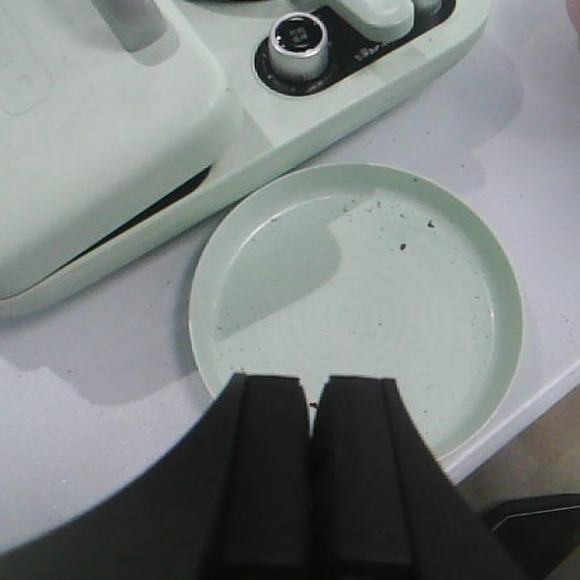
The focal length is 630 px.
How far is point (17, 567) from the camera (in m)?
0.06
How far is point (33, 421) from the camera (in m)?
0.34
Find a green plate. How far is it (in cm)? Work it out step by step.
Location: (348, 269)
Edges: (203, 253), (520, 341)
Size in pixels = √((520 − 203)² + (341 − 253)²) = 329 px
True size ≈ 18.3 cm
Distance = focal length × true size / size in pixels = 630 × 18.3 / 329 = 35.0 cm
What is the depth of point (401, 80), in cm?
36.3
